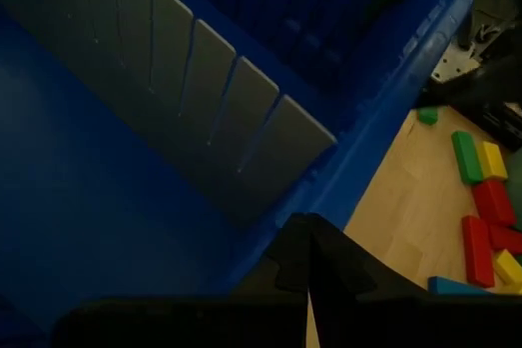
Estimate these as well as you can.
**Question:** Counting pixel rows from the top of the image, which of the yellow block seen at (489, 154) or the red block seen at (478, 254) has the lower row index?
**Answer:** the yellow block

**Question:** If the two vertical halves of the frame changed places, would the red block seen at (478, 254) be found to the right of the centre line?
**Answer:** no

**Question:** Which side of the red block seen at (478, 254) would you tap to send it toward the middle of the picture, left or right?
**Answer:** right

